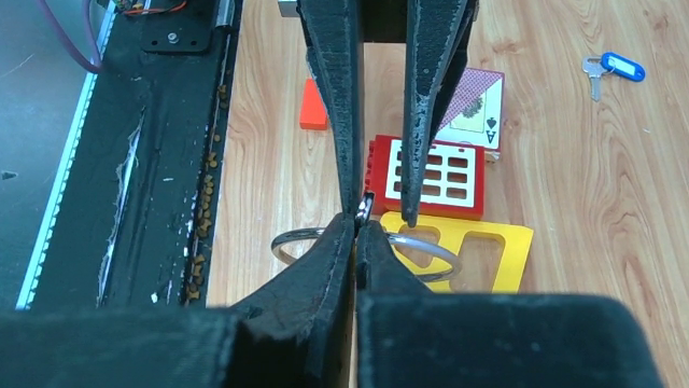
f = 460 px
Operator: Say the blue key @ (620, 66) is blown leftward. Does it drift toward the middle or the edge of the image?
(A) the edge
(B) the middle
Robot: (B)
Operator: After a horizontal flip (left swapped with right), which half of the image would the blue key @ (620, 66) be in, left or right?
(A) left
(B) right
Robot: (A)
